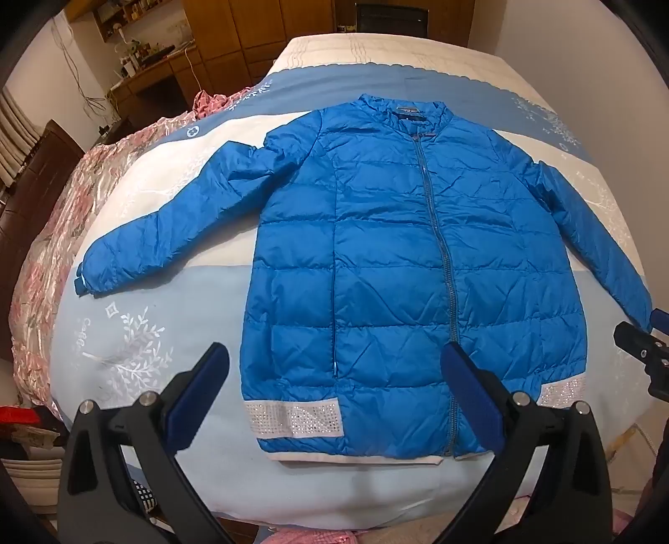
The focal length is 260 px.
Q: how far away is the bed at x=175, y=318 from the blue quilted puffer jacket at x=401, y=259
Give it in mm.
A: 311
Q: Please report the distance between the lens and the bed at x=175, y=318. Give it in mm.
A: 310
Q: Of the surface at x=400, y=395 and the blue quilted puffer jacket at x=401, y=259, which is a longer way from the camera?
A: blue quilted puffer jacket at x=401, y=259
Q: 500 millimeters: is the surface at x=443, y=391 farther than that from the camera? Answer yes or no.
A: No.
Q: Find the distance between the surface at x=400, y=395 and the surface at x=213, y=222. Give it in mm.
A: 321
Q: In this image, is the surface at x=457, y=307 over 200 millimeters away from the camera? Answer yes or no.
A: Yes.
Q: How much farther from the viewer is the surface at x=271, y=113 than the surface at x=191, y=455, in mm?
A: 229
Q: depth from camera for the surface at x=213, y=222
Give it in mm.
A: 329
